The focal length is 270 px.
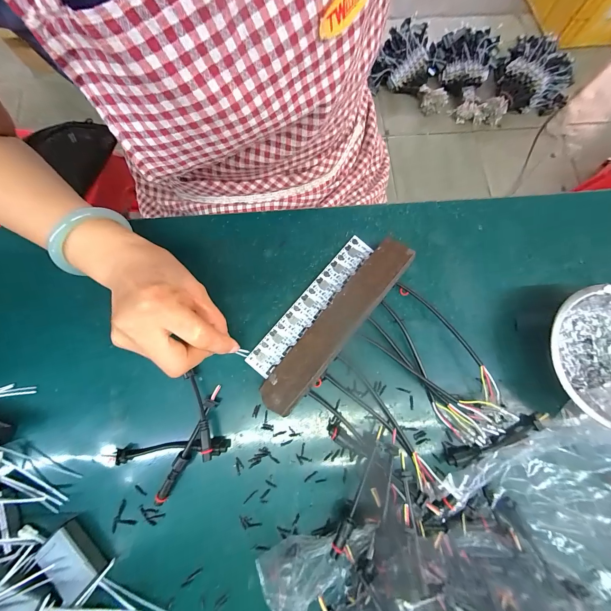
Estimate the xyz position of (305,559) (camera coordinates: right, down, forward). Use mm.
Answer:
(0, 211, 221)

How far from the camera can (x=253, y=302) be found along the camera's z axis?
28.0cm

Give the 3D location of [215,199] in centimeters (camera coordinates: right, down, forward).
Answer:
(-11.3, -13.3, 33.4)

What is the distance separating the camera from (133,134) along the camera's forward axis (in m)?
0.178

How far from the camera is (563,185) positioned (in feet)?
3.738

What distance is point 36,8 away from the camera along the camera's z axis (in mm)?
123

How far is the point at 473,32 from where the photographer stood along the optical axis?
1120 mm

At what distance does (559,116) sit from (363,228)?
1.671 m

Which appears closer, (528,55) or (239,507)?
(239,507)

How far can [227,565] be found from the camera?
0.231m

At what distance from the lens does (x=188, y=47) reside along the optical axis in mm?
139

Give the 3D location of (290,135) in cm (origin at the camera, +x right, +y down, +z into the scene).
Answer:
(-1.4, -15.4, 24.0)

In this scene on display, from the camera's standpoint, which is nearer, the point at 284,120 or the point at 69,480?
the point at 284,120

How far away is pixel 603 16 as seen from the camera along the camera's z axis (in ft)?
3.737

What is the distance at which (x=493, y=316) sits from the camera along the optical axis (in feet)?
0.922

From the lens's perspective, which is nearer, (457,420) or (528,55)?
(457,420)

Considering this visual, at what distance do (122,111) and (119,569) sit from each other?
349mm

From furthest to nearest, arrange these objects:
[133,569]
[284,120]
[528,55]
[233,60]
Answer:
[528,55]
[133,569]
[284,120]
[233,60]

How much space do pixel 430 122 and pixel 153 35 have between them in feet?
4.738

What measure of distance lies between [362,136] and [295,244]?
21.0 cm

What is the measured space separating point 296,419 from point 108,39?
28.2 cm

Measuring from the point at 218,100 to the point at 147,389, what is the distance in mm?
250

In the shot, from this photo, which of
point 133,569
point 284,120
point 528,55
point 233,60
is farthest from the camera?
point 528,55
